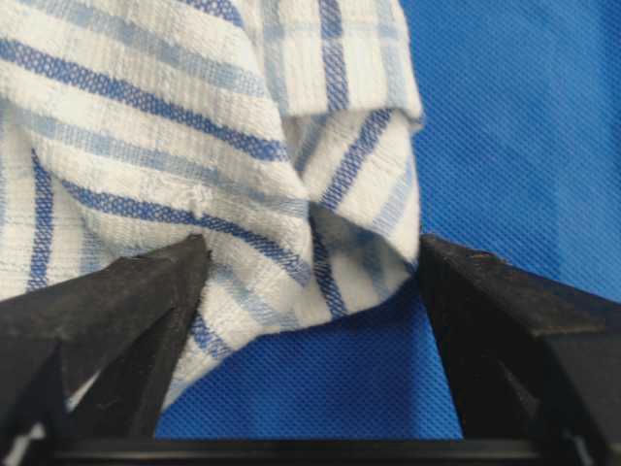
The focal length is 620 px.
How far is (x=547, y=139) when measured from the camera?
161 mm

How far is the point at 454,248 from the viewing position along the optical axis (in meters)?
0.14

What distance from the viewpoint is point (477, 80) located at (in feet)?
0.53

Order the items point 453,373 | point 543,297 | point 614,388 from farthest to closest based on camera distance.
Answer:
1. point 453,373
2. point 543,297
3. point 614,388

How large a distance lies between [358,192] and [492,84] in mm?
51

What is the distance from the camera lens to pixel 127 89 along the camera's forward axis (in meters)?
0.14

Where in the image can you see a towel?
(194, 145)

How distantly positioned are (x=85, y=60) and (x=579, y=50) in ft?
0.41

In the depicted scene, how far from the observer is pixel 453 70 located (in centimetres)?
16.3

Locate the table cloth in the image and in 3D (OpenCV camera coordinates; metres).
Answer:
(525, 116), at (0.059, -0.029, 0.161)

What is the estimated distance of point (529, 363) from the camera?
0.09 metres

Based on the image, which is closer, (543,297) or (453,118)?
(543,297)

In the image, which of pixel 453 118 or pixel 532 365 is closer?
pixel 532 365

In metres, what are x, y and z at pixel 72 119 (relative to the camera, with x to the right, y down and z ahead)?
(-0.052, -0.025, 0.140)

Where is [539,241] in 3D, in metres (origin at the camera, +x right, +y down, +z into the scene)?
(0.062, 0.003, 0.159)

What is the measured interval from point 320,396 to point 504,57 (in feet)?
0.33

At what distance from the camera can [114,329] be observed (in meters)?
0.11

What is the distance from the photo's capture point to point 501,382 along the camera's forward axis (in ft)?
0.41

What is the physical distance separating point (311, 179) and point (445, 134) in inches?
1.66
